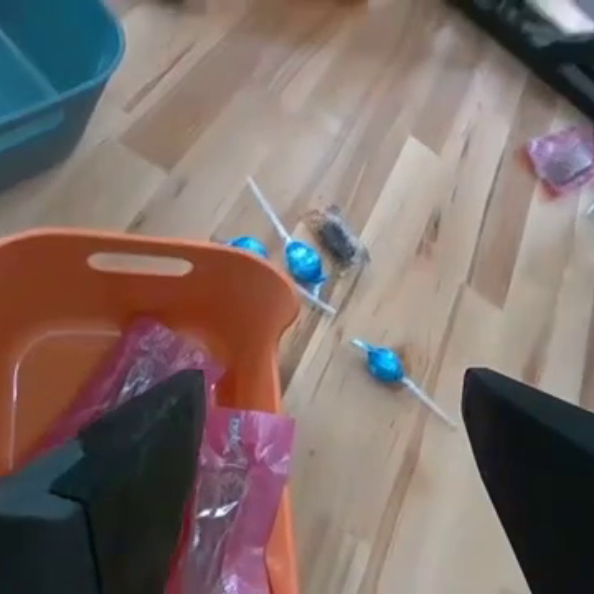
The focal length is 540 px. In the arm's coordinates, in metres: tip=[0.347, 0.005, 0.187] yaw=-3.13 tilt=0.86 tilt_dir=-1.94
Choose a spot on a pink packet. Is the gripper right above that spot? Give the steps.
Pink packet: at (246, 446)
Where the gripper would land: (160, 487)
Offset right in the image: about 0.033 m
Offset up in the image: about 0.018 m
Image right, in the arm's axes = (cos(yaw), sin(yaw)) = (cos(-3.13), sin(-3.13)) = (-1.000, -0.012)
Image up, in the arm's axes = (-sin(yaw), cos(yaw)) = (0.012, -1.000)
Move = offset right * image right + offset up * image up = 0.033 * (-1.000, -0.012) + 0.018 * (0.012, -1.000) = (-0.033, -0.018) m
Goal = tip + move = (0.347, 0.005) + (-0.033, -0.018) = (0.314, -0.013) m
Distance to move = sqrt((-0.033)^2 + (-0.018)^2) = 0.038 m
Lined up (within 0.02 m)? 0.038 >= 0.02, so no
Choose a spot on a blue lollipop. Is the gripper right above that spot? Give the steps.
Blue lollipop: at (385, 368)
Where the gripper would land: (160, 487)
Offset right in the image: about 0.131 m
Offset up in the image: about 0.076 m
Image right, in the arm's axes = (cos(yaw), sin(yaw)) = (cos(-3.13), sin(-3.13)) = (-1.000, -0.012)
Image up, in the arm's axes = (-sin(yaw), cos(yaw)) = (0.012, -1.000)
Move = offset right * image right + offset up * image up = 0.131 * (-1.000, -0.012) + 0.076 * (0.012, -1.000) = (-0.130, -0.078) m
Goal = tip + move = (0.347, 0.005) + (-0.130, -0.078) = (0.217, -0.073) m
Distance to move = sqrt((-0.130)^2 + (-0.078)^2) = 0.152 m
Lined up (within 0.02 m)? 0.152 >= 0.02, so no
